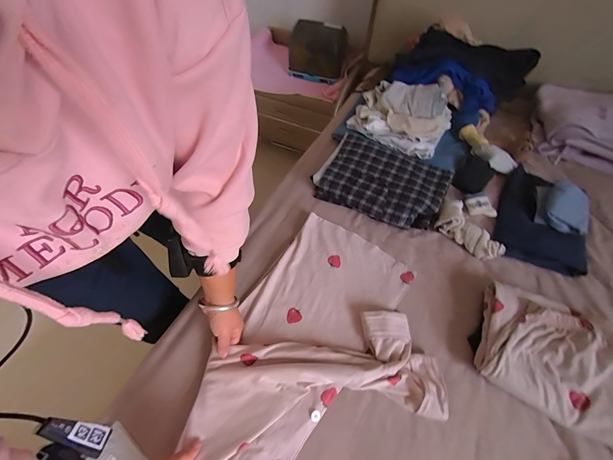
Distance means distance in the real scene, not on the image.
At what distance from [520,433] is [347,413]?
0.274 metres

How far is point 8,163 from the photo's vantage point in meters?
0.133

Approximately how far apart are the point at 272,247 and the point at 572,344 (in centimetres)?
58.2

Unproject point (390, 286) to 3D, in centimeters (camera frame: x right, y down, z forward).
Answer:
(17.4, 11.6, 58.0)

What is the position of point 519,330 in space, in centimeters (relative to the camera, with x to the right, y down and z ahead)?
(37.0, 17.4, 48.7)

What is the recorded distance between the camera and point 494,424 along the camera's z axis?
0.453 meters

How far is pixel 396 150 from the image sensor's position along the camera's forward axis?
77.6 centimetres

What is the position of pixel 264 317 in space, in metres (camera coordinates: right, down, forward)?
(-0.083, 0.171, 0.549)

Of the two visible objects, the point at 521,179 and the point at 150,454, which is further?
the point at 521,179

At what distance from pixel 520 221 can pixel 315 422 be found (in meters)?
0.631

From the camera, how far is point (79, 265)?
0.250m

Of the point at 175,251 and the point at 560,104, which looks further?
the point at 560,104

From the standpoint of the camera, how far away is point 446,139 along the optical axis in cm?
83.1

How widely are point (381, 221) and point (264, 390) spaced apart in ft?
1.429

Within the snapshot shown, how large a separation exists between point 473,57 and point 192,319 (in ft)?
3.333

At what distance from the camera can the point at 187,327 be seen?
0.549 meters

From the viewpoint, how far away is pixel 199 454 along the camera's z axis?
41.6cm

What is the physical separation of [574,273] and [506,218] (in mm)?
167

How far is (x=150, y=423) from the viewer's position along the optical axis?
46.6 centimetres

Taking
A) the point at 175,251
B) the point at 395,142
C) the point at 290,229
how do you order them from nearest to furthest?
1. the point at 175,251
2. the point at 290,229
3. the point at 395,142

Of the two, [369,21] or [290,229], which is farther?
[369,21]

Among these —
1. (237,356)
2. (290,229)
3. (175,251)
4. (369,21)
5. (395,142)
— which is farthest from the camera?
(369,21)

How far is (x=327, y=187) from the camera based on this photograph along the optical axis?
2.280 ft
